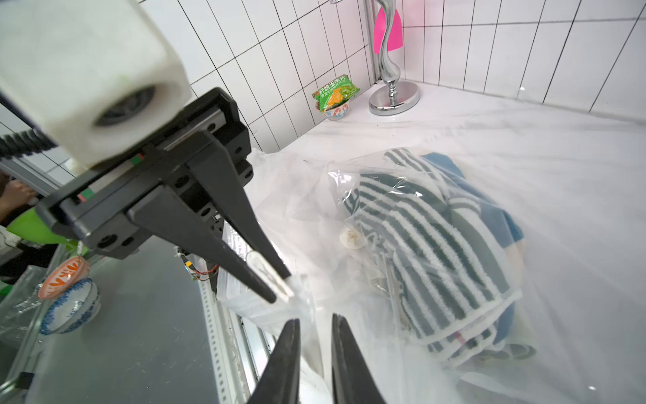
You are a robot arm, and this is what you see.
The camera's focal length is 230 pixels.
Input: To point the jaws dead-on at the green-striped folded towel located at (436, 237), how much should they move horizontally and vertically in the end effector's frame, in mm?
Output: right 142 mm, down 66 mm
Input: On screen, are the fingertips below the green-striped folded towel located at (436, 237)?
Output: yes
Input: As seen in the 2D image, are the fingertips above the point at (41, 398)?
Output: yes
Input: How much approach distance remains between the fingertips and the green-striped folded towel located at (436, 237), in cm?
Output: 16.0 cm
